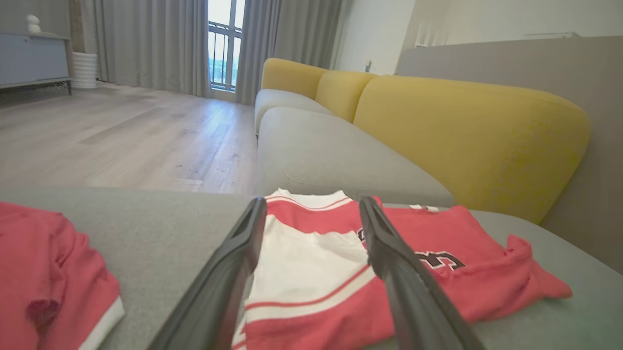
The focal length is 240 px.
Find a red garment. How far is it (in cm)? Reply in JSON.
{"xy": [59, 287], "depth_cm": 15.5}
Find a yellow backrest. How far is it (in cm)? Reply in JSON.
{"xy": [494, 137], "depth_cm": 66.6}
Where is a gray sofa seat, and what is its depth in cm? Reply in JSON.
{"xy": [321, 157], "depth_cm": 68.9}
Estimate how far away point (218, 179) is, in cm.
119.4
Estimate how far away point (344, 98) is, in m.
1.79
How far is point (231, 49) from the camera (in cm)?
322.8
